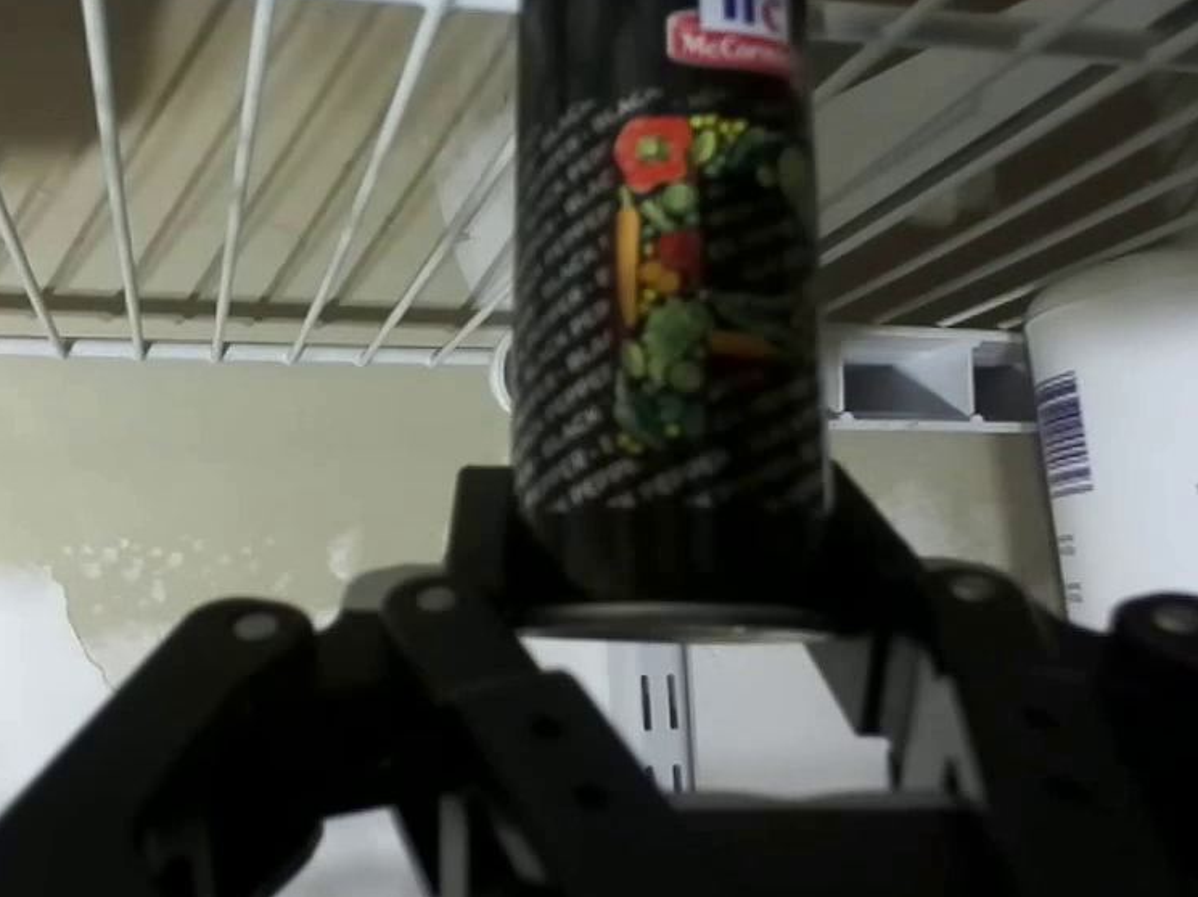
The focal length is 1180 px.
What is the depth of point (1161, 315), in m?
0.30
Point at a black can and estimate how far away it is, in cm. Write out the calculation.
Pixel: (668, 385)
Edge pixels: (516, 275), (814, 263)
Size in pixels = √((814 - 516)² + (275 - 263)²) = 298 px
Real size ≈ 3.7 cm
Depth = focal length · real size / size in pixels = 1180 · 3.7 / 298 = 14.7 cm
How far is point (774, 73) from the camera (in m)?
0.15
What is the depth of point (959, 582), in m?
0.13
